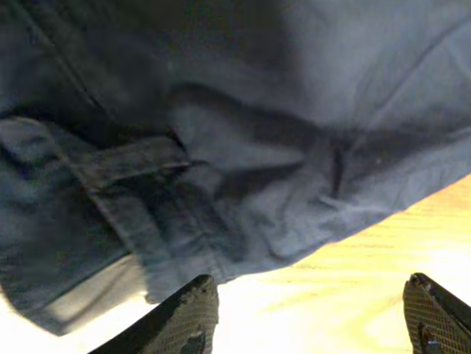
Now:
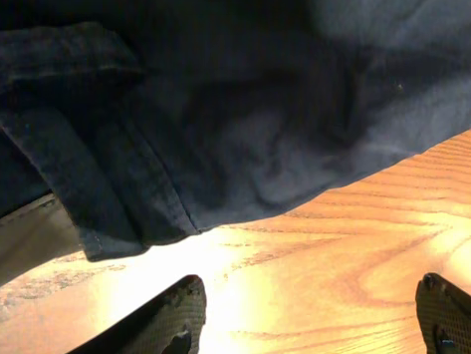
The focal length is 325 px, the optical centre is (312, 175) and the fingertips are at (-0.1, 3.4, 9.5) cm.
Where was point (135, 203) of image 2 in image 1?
[183, 260]
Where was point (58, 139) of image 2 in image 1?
[136, 217]
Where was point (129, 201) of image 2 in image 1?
[179, 258]
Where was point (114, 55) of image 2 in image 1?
[171, 156]
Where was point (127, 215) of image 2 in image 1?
[177, 268]
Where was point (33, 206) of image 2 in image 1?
[116, 264]
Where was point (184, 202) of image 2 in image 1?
[217, 257]
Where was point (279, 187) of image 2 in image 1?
[286, 244]
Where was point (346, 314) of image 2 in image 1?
out of view
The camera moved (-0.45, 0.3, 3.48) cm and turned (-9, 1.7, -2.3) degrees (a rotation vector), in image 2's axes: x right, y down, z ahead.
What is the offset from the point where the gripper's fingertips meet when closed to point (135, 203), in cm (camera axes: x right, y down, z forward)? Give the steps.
In image 1: (183, 260)
Lens distortion: small
Corrected for the turn = (183, 260) rotated by (9, -1.7, 2.3) degrees = (173, 203)
Disparity in x = 173 - 135 = 38 px
Pixels from centre = 173 - 312 = -139 px
Depth = (focal length · move right - pixels from centre · move ahead) / disparity = (325 · (-0.45) - (-139) · 3.48) / 38 = (-146.25 - (-483.72)) / 38 = 337.47 / 38 = 8.9 cm
Right of the camera = (x - centre x) · depth / focal length = (135 - 312) · 8.9 / 325 = -4.8 cm
Down from the camera = (y - centre y) · depth / focal length = (203 - 175) · 8.9 / 325 = 0.8 cm
Offset = (right, down, depth) - fingertips = (-4.8, 0.8, 8.9) - (-0.1, 3.4, 9.5) = (-4.7, -2.6, -0.6) cm
Would the fingertips close on that exact spot? no
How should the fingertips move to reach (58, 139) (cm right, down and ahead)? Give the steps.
In image 1: (136, 217)
Lens distortion: small
Corrected for the turn = (136, 217) rotated by (9, -1.7, 2.3) degrees = (124, 159)
Disparity in x = 124 - 58 = 66 px
Pixels from centre = 124 - 312 = -188 px
Depth = (focal length · move right - pixels from centre · move ahead) / disparity = (325 · (-0.45) - (-188) · 3.48) / 66 = (-146.25 - (-654.24)) / 66 = 507.99 / 66 = 7.7 cm
Right of the camera = (x - centre x) · depth / focal length = (58 - 312) · 7.7 / 325 = -6.0 cm
Down from the camera = (y - centre y) · depth / focal length = (139 - 175) · 7.7 / 325 = -0.9 cm
Offset = (right, down, depth) - fingertips = (-6.0, -0.9, 7.7) - (-0.1, 3.4, 9.5) = (-5.9, -4.3, -1.8) cm
Would the fingertips close on that exact spot? no
